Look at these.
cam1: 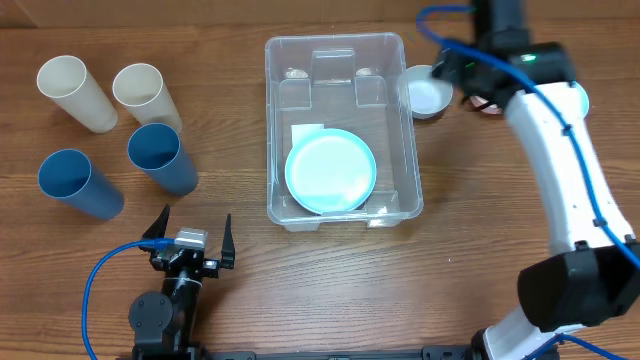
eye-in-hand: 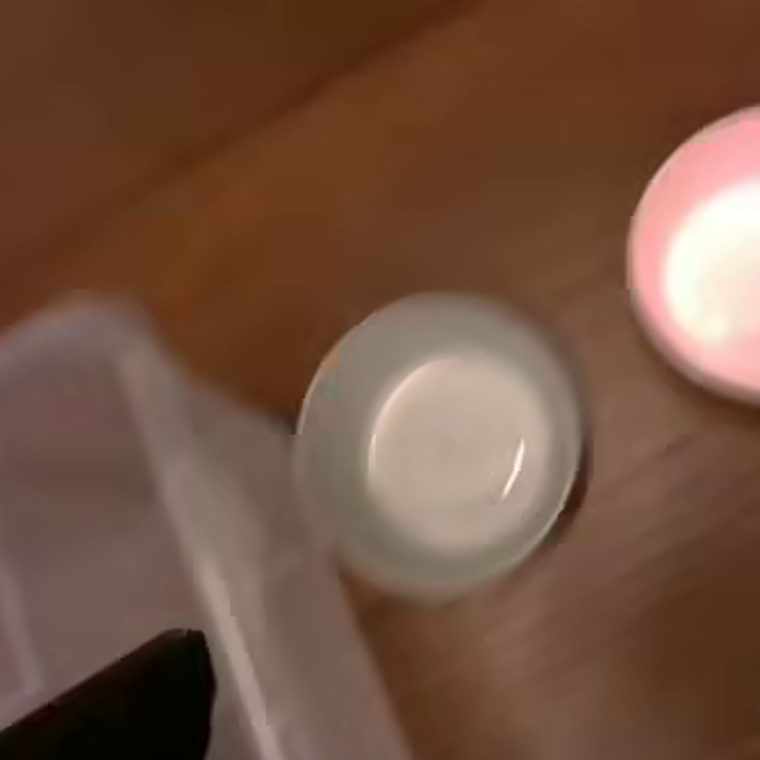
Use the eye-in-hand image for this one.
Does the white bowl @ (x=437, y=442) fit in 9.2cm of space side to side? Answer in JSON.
{"value": false}
